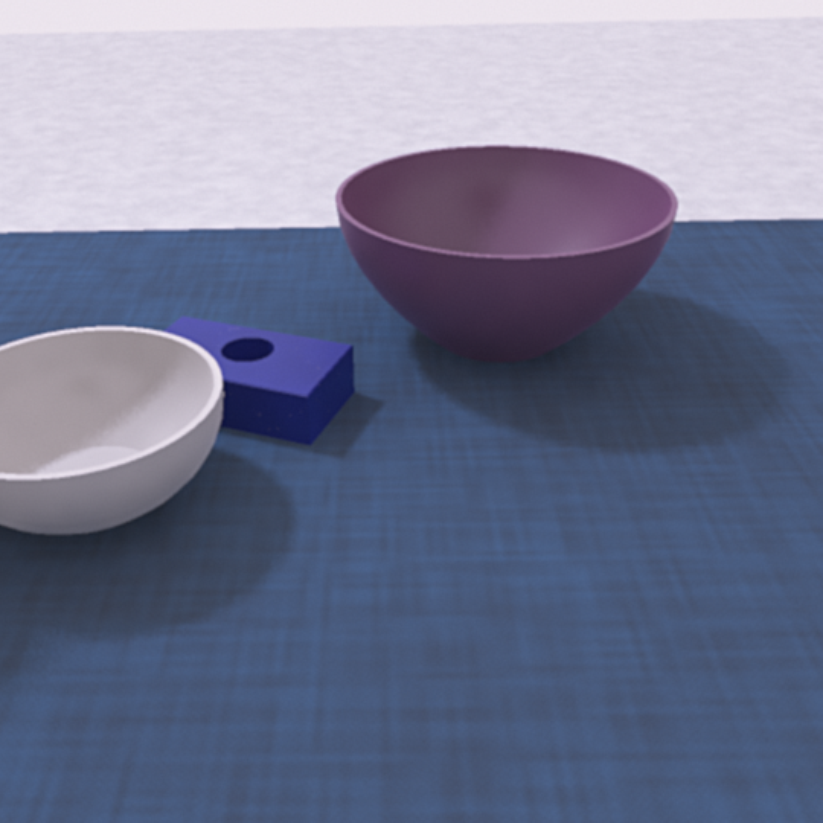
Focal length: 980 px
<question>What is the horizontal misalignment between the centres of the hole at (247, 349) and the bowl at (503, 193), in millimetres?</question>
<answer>100</answer>
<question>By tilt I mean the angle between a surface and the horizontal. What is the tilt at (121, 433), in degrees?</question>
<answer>36</answer>
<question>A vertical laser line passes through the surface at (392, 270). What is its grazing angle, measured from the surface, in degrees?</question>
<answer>18</answer>
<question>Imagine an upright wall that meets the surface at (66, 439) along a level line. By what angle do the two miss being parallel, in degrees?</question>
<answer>54</answer>
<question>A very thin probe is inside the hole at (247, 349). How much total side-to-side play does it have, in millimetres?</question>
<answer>18</answer>
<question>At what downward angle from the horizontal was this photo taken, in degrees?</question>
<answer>31</answer>
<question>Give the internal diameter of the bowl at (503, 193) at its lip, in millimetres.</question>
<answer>115</answer>
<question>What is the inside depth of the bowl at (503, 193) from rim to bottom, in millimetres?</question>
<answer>52</answer>
